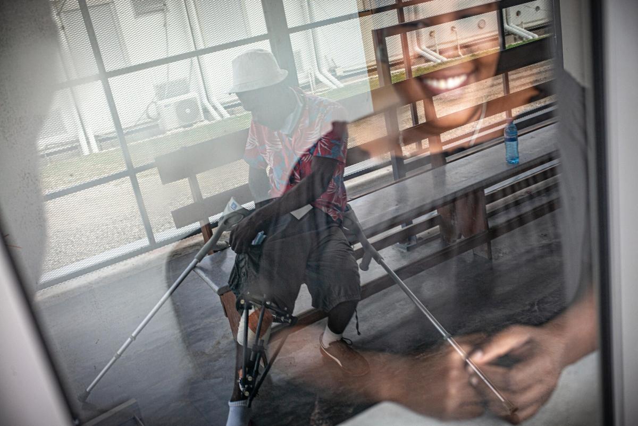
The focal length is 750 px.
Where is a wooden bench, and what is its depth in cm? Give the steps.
Pixel: (404, 188)
Endpoints: (177, 227), (547, 137)
Size in the image = sqrt((547 - 177)**2 + (227 - 137)**2) = 381 px
Physical size ~ 185.4 cm
Depth = focal length * physical size / size in the image = 750 * 185.4 / 381 = 365.0 cm
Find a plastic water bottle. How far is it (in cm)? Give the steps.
Pixel: (511, 142)
Endpoints: (510, 118), (512, 163)
Size in the image = sqrt((512 - 510)**2 + (163 - 118)**2) = 45 px
Physical size ~ 23.3 cm
Depth = focal length * physical size / size in the image = 750 * 23.3 / 45 = 388.3 cm
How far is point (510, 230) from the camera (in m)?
4.232
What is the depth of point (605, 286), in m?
2.204
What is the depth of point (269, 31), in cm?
253.3
